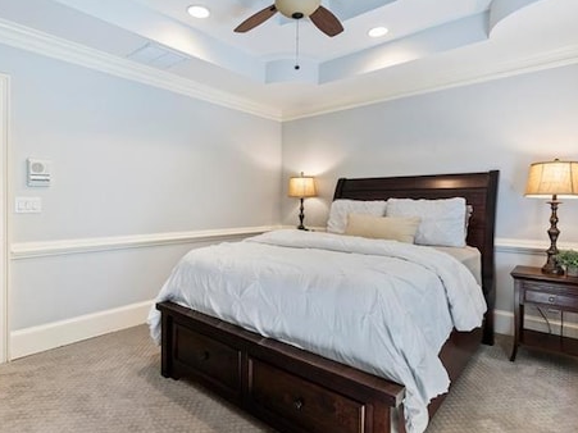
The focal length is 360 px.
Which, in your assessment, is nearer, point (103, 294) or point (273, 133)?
point (103, 294)

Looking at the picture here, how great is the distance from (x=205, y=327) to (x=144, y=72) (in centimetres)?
260

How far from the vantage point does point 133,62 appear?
3.33 meters

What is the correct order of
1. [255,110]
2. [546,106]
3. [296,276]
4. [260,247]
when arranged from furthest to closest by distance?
1. [255,110]
2. [546,106]
3. [260,247]
4. [296,276]

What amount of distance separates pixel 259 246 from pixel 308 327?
40.1 inches

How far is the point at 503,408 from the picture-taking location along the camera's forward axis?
2.20 m

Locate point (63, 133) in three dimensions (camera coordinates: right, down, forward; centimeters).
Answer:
(-190, -69, 293)

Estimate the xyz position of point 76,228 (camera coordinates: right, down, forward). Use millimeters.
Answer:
(-1858, 107, 3044)

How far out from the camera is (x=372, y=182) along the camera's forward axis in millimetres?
4169

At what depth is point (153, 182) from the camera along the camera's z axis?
3.60 meters

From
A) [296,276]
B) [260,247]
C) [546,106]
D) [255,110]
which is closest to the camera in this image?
[296,276]

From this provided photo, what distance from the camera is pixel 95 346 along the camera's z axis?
2.95m

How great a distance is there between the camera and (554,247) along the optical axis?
289cm

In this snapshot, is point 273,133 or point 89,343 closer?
point 89,343

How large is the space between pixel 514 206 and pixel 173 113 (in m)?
3.43

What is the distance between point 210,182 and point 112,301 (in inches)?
65.4

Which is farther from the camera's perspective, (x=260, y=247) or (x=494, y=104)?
(x=494, y=104)

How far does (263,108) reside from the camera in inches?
187

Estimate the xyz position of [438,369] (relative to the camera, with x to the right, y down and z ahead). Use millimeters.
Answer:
(675, 695, 1664)

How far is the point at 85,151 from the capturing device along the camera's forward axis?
3.08 m

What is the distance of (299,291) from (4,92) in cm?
266

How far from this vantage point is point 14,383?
2314 millimetres

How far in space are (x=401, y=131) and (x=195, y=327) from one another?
305 centimetres
